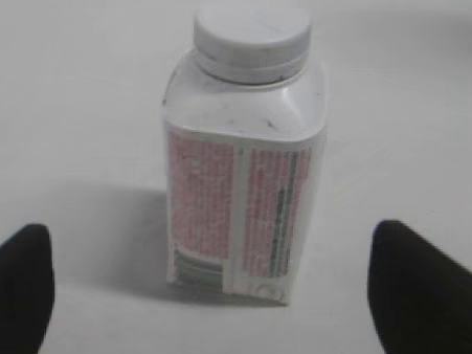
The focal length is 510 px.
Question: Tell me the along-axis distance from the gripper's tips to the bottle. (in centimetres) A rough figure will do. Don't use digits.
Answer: five centimetres

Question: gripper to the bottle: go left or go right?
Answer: right

